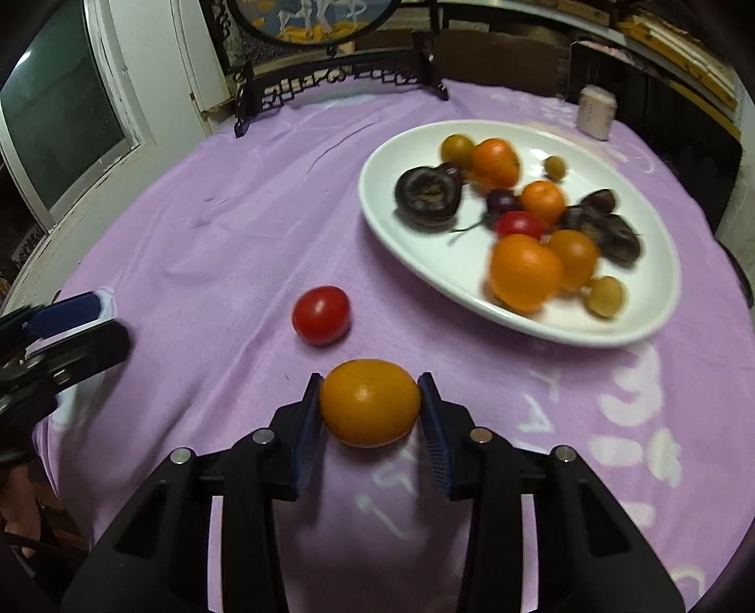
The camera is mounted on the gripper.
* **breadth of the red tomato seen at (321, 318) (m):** 0.030
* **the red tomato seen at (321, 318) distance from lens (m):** 0.141
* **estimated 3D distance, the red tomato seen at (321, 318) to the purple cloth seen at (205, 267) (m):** 0.128
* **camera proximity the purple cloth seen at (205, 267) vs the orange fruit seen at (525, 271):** orange fruit
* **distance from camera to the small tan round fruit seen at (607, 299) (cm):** 12.3
